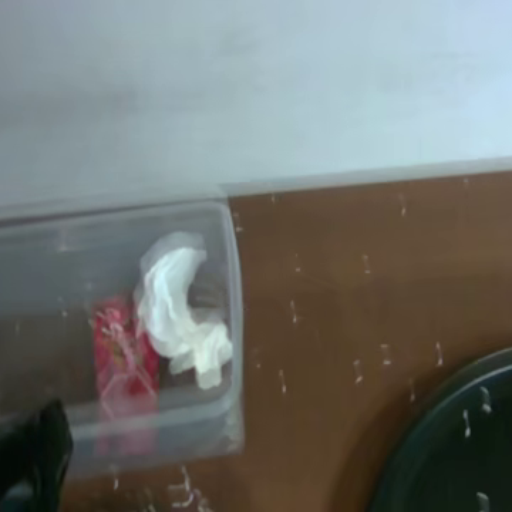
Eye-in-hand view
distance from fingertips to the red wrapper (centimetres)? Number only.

32.1

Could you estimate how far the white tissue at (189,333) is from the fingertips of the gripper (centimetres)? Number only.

29.6

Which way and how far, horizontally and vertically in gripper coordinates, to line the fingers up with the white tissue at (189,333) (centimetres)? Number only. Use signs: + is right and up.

-8.7, -15.0

